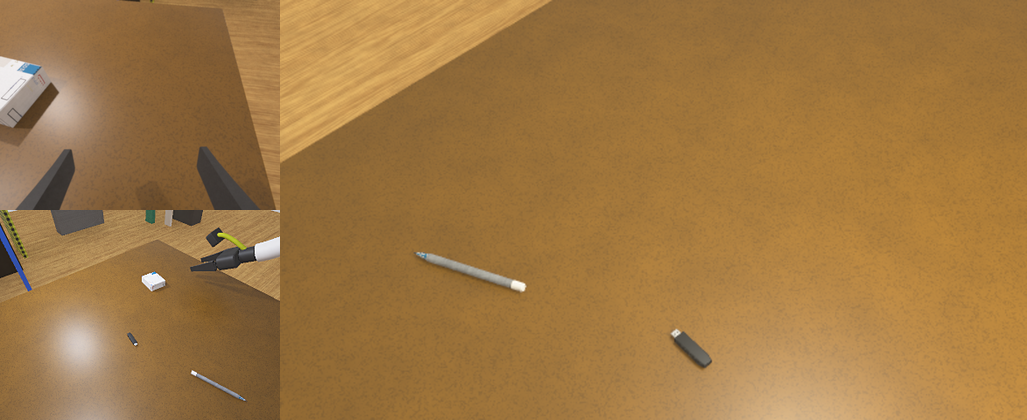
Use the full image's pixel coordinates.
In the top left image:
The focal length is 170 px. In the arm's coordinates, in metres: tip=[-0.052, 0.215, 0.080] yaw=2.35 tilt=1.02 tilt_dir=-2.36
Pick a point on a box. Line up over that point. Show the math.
Box: at (19, 89)
Spot straight below the gripper: (136, 177)
Error right in the image ~ -0.114 m
Error up in the image ~ 0.078 m
Image right, in the arm's axes = (cos(yaw), sin(yaw)) = (cos(2.35), sin(2.35)) = (-0.703, 0.711)
Image up, in the arm's axes = (-sin(yaw), cos(yaw)) = (-0.711, -0.703)
Move = error right * image right + error up * image up = -0.114 * (-0.703, 0.711) + 0.078 * (-0.711, -0.703) = (0.025, -0.136) m
Target = tip + move = (-0.052, 0.215) + (0.025, -0.136) = (-0.027, 0.079) m
Length of the move = sqrt(0.025**2 + (-0.136)**2) = 0.138 m
Lined up before moving (within 0.02 m)? 0.138 >= 0.02, so no
